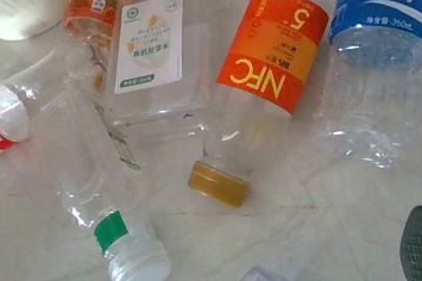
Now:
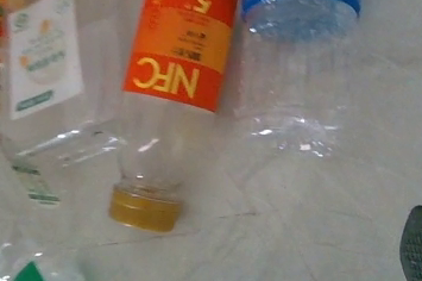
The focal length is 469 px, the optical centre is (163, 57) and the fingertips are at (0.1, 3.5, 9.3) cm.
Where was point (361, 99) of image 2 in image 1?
out of view
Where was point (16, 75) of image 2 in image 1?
[122, 57]
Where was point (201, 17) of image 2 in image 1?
[295, 33]
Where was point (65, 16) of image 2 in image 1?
[173, 15]
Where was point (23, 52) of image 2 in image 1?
[131, 40]
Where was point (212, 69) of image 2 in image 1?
[296, 78]
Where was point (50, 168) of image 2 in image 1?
[136, 141]
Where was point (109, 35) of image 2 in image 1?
[207, 37]
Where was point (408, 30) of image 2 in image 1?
out of view
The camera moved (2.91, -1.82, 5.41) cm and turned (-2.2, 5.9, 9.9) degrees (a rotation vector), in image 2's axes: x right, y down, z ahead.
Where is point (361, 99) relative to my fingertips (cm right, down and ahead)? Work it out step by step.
Same point in image 1: out of view, so can't triangulate
Depth ~ 26.0 cm
Right of the camera = (x - centre x) * depth / focal length = (361 - 163) * 26.0 / 469 = 11.0 cm
Down from the camera = (y - centre y) * depth / focal length = (99 - 57) * 26.0 / 469 = 2.3 cm
From the fingertips = (right, down, depth) - fingertips = (11.0, 2.3, 26.0) - (0.1, 3.5, 9.3) = (10.9, -1.2, 16.7) cm
If I closed now, would that point be between the fingertips? no
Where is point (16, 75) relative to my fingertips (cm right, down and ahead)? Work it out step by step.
Same point in image 1: (122, 57)
Lens distortion: small
Without the rotation = (122, 57) rotated by (2.2, -5.9, -9.9) degrees = (72, 50)
Shift in x = 72 - 16 = 56 px
Pixels from centre = 72 - 163 = -91 px
Depth = (focal length * move right - pixels from centre * move ahead) / shift = (469 * 2.91 - (-91) * 5.41) / 56 = (1364.79 - (-492.31)) / 56 = 1857.1 / 56 = 33.2 cm
Right of the camera = (x - centre x) * depth / focal length = (16 - 163) * 33.2 / 469 = -10.4 cm
Down from the camera = (y - centre y) * depth / focal length = (75 - 57) * 33.2 / 469 = 1.3 cm
From the fingertips = (right, down, depth) - fingertips = (-10.4, 1.3, 33.2) - (0.1, 3.5, 9.3) = (-10.5, -2.2, 23.9) cm
If I closed now, would that point be between the fingertips? no
